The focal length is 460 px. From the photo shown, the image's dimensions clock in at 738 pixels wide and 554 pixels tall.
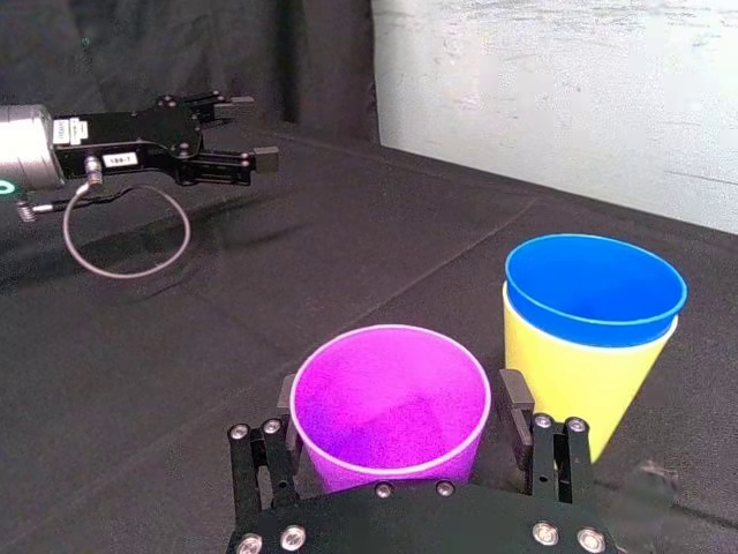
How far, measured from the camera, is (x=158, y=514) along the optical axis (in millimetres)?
200

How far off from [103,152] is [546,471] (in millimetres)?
333

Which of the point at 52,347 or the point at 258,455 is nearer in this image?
the point at 258,455

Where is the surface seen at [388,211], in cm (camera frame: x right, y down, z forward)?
(1.5, -7.2, 45.4)

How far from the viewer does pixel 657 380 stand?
0.814 ft

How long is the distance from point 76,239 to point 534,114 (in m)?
0.668

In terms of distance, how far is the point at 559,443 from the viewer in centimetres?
15.3

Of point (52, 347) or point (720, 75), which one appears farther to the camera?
point (720, 75)

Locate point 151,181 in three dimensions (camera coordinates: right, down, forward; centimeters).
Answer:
(-27.6, -12.8, 56.3)

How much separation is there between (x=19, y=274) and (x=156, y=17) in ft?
1.582

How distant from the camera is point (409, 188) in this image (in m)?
0.504

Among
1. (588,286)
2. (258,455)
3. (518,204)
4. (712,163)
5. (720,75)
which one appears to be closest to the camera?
(258,455)

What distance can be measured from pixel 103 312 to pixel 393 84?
30.95 inches

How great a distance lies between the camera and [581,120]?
0.681 m

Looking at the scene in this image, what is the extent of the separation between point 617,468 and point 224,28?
810 millimetres

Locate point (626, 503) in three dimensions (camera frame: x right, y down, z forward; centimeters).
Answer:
(10.8, 9.3, 19.2)

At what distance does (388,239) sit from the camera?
406 mm

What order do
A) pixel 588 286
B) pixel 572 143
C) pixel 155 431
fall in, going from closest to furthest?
pixel 588 286 < pixel 155 431 < pixel 572 143

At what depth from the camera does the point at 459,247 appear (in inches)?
15.22

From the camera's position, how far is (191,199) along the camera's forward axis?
513mm

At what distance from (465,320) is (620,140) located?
0.512 m

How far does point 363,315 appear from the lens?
314mm

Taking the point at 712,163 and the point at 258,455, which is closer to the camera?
the point at 258,455
